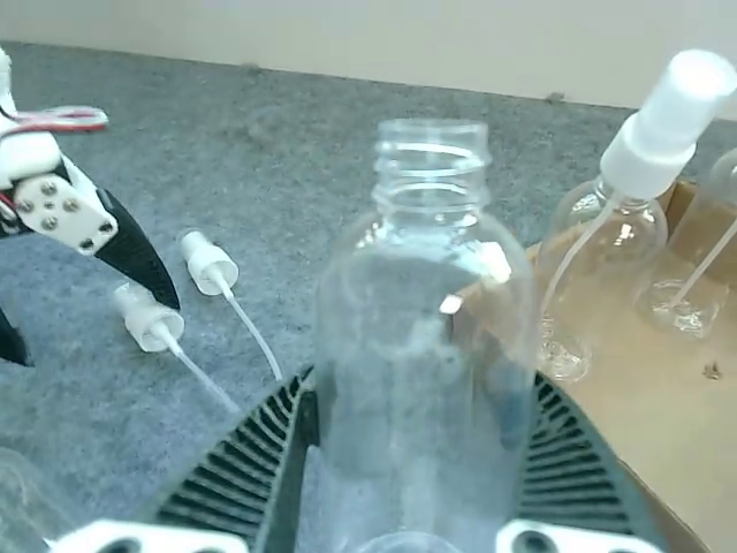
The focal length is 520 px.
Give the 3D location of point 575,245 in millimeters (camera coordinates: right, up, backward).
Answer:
(72, 12, -194)

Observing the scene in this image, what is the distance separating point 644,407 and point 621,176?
0.395ft

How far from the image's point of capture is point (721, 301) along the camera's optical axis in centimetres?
27.0

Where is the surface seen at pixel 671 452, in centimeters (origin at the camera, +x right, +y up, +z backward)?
(12.2, -7.3, -21.9)

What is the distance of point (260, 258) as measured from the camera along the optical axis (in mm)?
309

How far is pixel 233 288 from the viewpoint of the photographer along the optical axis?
293 millimetres

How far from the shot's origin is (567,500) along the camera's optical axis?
3.42 inches

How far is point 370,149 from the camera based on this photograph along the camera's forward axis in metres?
0.386

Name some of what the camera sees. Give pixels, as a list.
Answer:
- uncapped bottle (427,288)

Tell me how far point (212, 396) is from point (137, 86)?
340 mm

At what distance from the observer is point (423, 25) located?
1.367ft

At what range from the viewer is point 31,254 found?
1.036 feet

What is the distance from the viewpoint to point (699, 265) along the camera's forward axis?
0.280m

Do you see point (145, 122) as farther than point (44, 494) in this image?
Yes

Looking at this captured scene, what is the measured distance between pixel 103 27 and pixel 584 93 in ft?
1.473

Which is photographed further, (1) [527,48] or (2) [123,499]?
(1) [527,48]

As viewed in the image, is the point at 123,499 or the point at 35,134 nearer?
the point at 35,134

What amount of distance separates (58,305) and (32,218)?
110 millimetres
